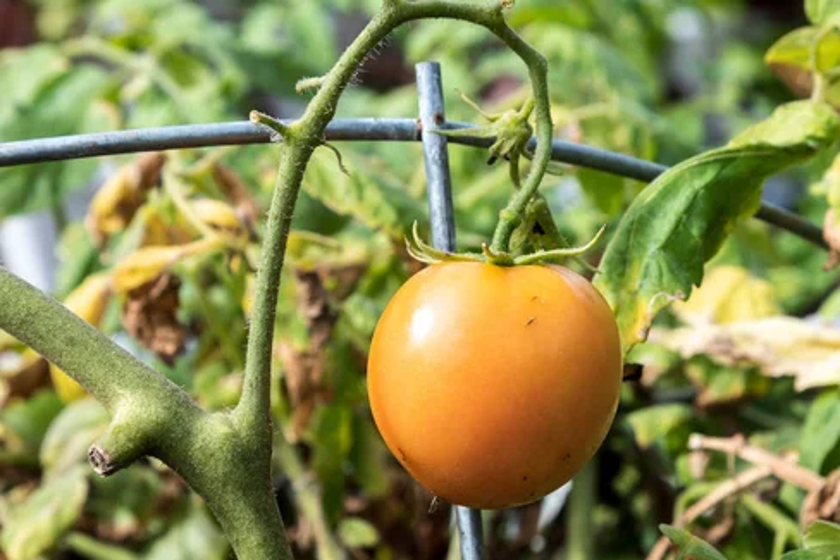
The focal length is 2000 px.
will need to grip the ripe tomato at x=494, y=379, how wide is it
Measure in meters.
That'd be about 0.066 meters.
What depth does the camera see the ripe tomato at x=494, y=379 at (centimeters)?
51.0 centimeters.
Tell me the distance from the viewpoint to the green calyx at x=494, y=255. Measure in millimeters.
Estimated at 524 millimeters.
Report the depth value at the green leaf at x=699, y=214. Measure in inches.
The green leaf at x=699, y=214 sits about 24.0 inches away.
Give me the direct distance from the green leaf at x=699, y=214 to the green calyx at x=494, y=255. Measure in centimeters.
I'd say 10.7 centimeters.
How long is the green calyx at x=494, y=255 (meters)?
About 0.050 meters.
